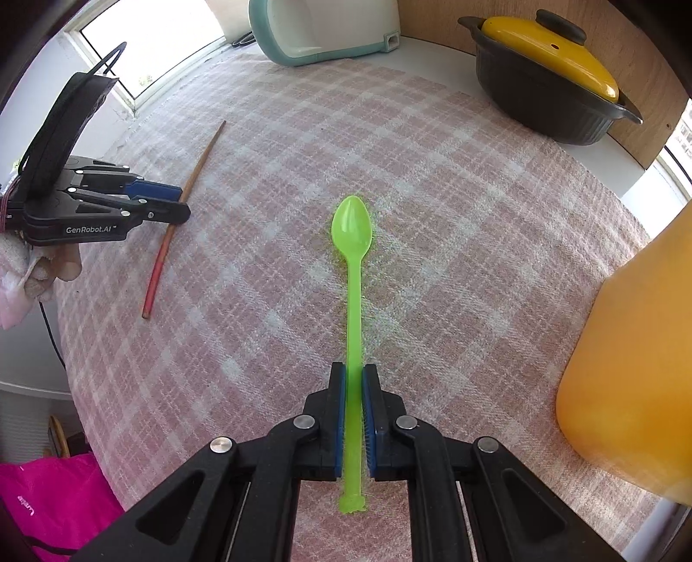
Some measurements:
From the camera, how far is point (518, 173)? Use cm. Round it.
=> 15
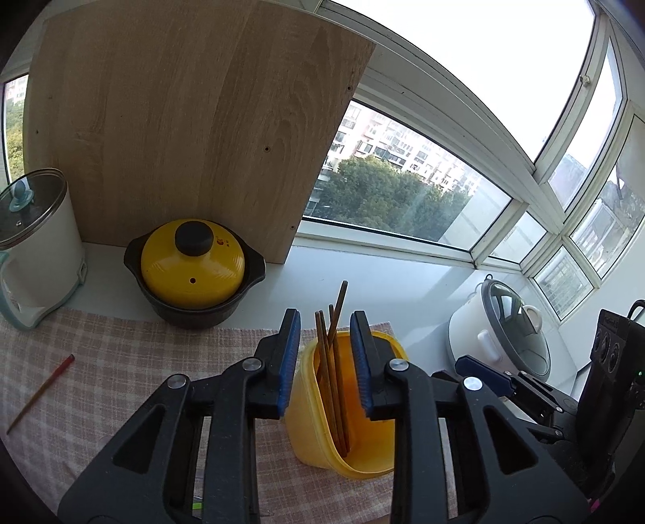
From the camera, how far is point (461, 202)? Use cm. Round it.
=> 66
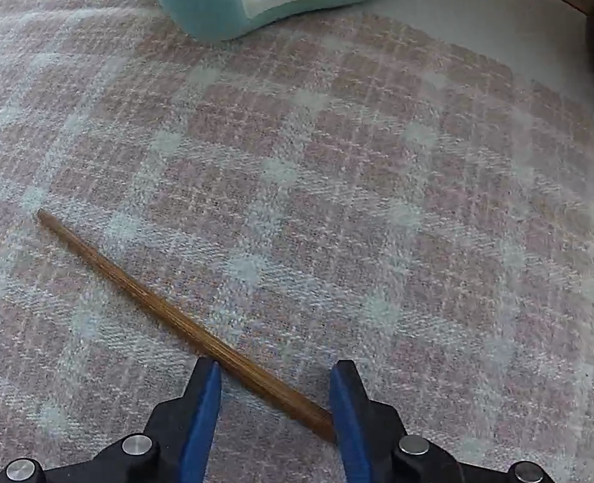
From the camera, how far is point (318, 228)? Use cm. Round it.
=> 14
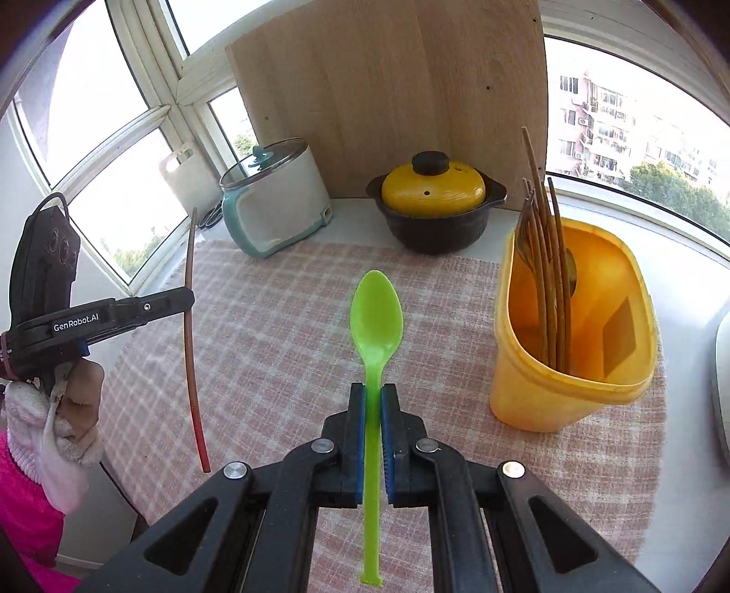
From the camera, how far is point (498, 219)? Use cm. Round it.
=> 40
